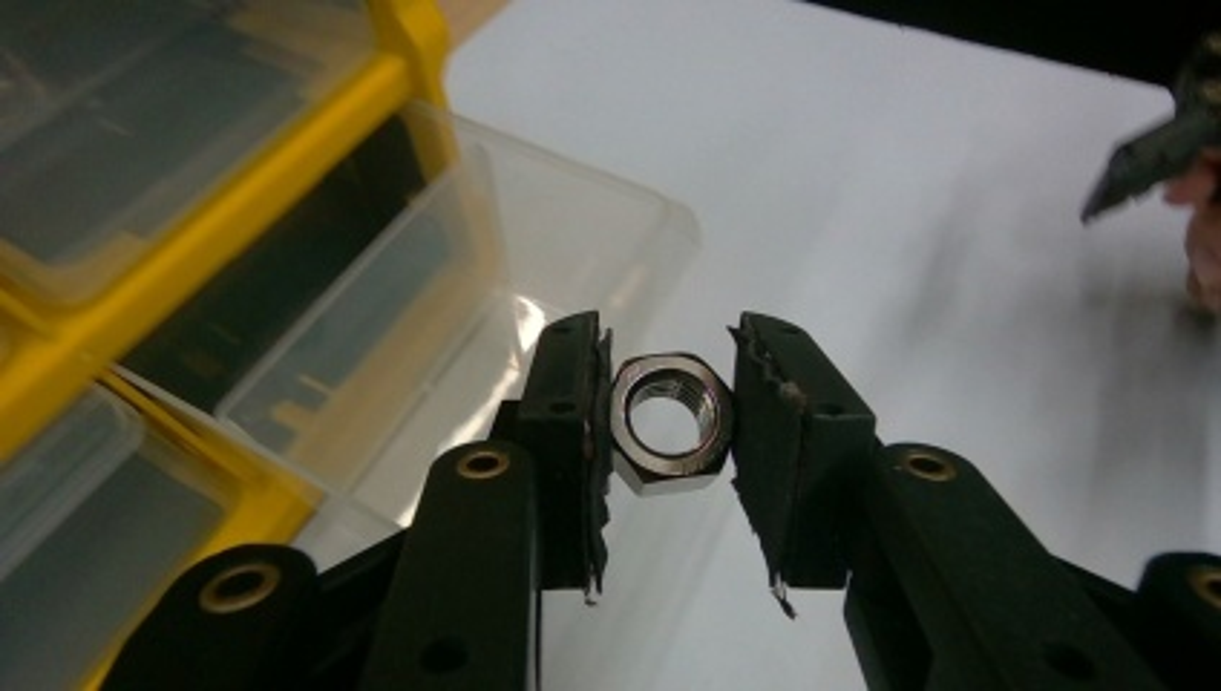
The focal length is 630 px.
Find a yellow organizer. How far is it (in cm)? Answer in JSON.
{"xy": [73, 321], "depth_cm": 14.0}
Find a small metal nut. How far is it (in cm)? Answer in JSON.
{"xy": [672, 375], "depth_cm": 8.9}
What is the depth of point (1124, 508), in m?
0.24
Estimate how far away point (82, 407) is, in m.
0.14
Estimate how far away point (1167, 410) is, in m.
0.26
